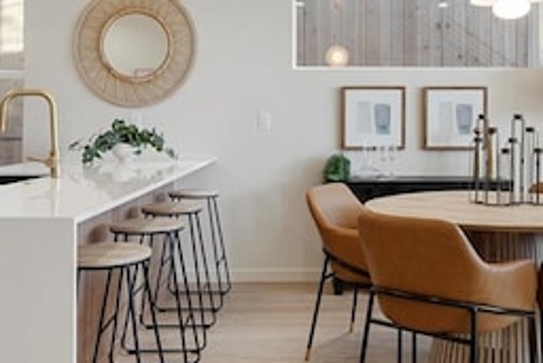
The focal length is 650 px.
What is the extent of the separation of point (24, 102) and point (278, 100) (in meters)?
1.84

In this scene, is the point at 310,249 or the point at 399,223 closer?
the point at 399,223

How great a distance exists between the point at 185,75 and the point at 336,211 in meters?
1.93

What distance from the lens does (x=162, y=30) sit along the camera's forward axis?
15.2 ft

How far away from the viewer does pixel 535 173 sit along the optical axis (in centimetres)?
286

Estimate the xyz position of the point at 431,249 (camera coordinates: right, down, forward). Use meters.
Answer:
(0.52, 0.22, 2.09)

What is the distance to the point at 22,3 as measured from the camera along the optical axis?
15.7ft

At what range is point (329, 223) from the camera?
2.97 m

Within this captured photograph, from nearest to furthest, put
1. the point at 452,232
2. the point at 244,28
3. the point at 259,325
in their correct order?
the point at 452,232 < the point at 259,325 < the point at 244,28

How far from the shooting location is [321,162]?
465 centimetres

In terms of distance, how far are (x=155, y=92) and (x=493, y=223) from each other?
297cm

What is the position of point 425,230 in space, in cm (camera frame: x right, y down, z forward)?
(50, 15, 207)

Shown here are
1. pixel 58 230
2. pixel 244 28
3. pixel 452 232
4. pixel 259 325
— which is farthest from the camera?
pixel 244 28

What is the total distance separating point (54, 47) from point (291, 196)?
6.53 ft

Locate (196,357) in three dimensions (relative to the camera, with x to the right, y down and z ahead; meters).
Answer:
(-0.35, 0.82, 3.13)

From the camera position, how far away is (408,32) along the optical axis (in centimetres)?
473

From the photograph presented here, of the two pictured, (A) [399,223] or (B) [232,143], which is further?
(B) [232,143]

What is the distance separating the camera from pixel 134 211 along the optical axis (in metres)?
3.55

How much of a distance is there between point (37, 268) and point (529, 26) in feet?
13.4

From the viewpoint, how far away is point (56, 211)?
176cm

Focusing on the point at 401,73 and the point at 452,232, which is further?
the point at 401,73

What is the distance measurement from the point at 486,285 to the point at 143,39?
3.30 m

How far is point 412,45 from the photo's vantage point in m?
4.72
